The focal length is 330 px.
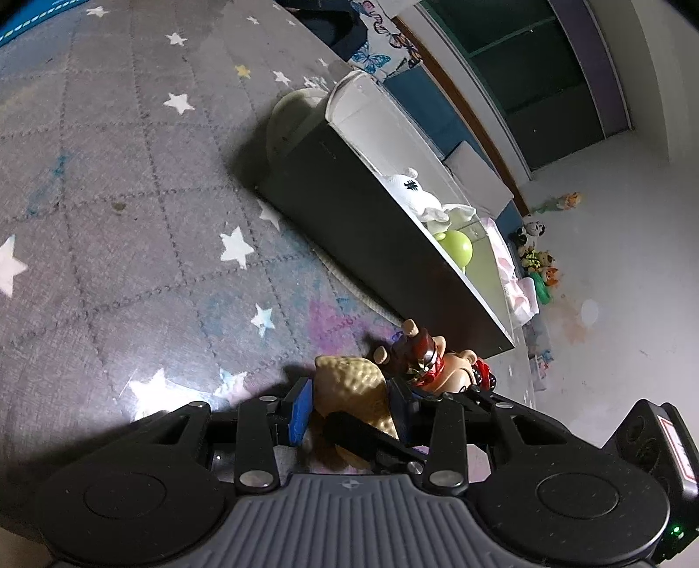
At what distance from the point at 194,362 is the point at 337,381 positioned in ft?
0.230

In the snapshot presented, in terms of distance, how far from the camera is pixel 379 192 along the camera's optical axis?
18.7 cm

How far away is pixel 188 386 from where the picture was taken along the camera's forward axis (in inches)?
5.10

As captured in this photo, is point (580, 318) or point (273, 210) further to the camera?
point (580, 318)

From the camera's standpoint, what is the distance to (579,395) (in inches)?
68.40

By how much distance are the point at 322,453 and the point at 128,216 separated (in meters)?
0.165

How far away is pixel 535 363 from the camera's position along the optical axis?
184.7cm

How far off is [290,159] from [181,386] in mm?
140

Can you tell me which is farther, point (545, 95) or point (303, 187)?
point (545, 95)

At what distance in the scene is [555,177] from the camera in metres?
2.529

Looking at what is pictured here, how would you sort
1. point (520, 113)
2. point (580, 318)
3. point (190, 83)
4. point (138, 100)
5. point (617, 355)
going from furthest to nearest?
1. point (520, 113)
2. point (580, 318)
3. point (617, 355)
4. point (190, 83)
5. point (138, 100)

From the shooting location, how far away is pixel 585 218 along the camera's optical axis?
215.5cm

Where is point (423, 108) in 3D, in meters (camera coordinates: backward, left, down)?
(-1.690, -0.440, -1.223)

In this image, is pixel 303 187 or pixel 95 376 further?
pixel 303 187

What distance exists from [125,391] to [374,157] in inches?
13.75

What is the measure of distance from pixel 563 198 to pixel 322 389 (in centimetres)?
300.1

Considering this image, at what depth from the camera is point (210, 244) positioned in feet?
0.535

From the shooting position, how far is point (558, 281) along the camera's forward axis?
7.133ft

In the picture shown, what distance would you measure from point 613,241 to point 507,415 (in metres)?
2.768

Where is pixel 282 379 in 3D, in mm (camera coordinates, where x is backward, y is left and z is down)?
(-172, 38, 39)

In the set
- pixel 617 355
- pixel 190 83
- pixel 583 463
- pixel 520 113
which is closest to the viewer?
pixel 583 463

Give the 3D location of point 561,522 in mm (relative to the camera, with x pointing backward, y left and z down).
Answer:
(-39, -38, 39)

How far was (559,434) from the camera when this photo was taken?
6.7cm
